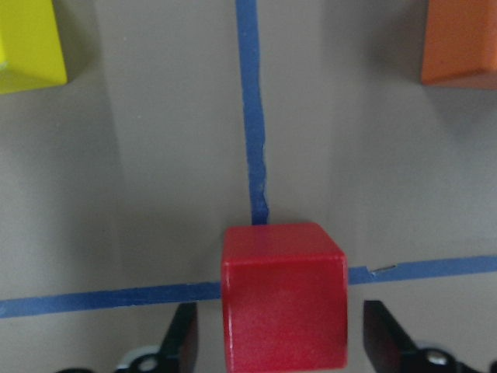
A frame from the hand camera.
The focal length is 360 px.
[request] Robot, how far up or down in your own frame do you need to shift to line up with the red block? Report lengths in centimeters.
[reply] Move 2.3 cm up.
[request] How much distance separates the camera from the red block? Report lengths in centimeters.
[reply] Roughly 14.0 cm from the viewpoint.
